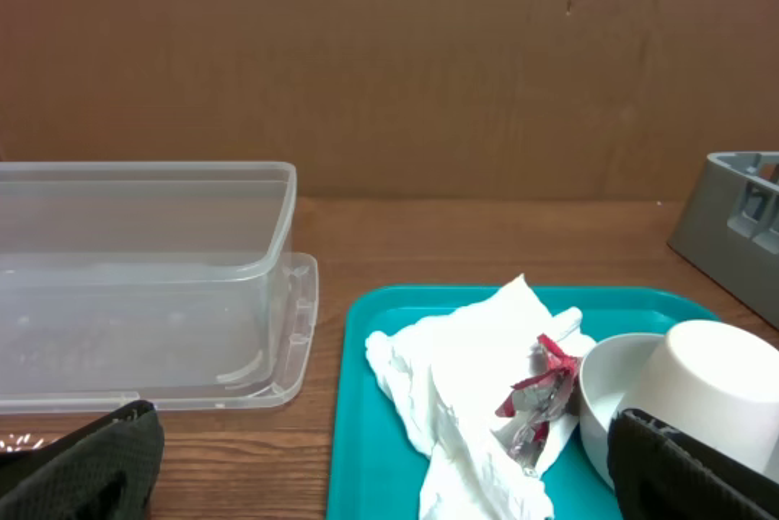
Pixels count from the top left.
**Question:** Before grasping, in my camera's picture, do I need to go up or down to point straight at the teal tray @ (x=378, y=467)?
**Answer:** down

**Question:** How far forward, along the gripper's axis, is the cup @ (x=714, y=384) from the tips of the jaws, in m? Number only.
**Answer:** 0.098

**Question:** Left or right of the gripper: the cup @ (x=714, y=384)?
**Answer:** right

**Question:** How much does the wrist need to advance for the fingertips to be even with the teal tray, in m? Number only.
**Answer:** 0.118

**Question:** What left-right shift would put the TCP in line with the teal tray, in m? Number only. Count right as positive.
**Answer:** -0.006

